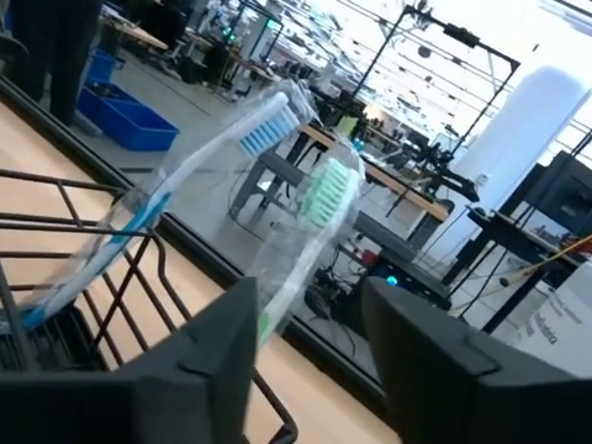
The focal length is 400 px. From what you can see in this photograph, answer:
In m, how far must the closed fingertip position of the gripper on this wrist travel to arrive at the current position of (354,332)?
2.345

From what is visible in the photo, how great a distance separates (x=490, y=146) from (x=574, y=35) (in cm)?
120.3

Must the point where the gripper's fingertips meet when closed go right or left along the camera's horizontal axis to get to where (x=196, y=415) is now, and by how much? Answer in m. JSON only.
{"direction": "left", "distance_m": 0.017}

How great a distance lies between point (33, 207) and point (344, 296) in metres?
2.223

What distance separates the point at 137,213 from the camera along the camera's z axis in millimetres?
180

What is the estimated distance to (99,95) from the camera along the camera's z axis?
2966mm

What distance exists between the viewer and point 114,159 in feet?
8.278

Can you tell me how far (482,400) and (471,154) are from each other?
4.872 m

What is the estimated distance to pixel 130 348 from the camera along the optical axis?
25.4 cm

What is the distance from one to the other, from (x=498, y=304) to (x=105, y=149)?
302.9 cm

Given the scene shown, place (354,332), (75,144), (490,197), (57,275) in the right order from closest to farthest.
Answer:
1. (57,275)
2. (75,144)
3. (354,332)
4. (490,197)

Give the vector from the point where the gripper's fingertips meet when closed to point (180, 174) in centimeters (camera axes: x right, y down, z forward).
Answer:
(-5.5, -4.0, 6.3)

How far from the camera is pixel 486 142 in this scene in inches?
173.91

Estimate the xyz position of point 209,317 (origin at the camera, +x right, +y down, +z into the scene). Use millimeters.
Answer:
(-17, 19, 77)

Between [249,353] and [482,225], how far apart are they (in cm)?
297.3

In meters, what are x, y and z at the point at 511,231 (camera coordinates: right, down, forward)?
(1.414, 0.061, 2.701)

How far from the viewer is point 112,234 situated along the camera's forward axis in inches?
7.11

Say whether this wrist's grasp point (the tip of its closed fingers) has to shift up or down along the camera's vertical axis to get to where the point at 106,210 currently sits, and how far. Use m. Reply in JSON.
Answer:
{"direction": "up", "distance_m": 0.030}

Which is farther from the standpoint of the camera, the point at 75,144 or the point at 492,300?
the point at 492,300

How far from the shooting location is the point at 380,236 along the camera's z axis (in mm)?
2523

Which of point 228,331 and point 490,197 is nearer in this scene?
point 228,331

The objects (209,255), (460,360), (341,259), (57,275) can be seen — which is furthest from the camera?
(341,259)

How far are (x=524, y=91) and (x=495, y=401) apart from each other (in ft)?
16.372

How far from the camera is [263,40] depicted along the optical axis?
4734 mm

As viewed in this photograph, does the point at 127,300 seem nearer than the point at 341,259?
Yes

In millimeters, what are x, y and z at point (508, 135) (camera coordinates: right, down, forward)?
(2253, -925, 4352)

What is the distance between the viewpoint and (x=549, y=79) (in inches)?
164.09
